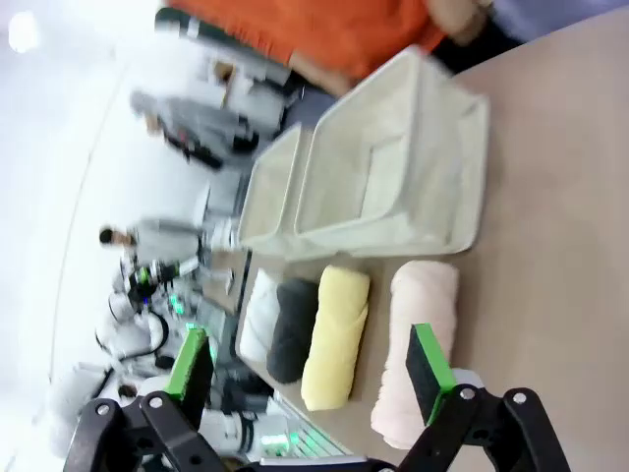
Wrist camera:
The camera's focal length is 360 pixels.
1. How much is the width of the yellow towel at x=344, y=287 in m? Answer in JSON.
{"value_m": 0.071}
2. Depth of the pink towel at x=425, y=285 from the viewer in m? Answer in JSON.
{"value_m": 0.371}
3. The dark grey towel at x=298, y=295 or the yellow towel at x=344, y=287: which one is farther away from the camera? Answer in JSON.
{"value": "dark grey towel"}
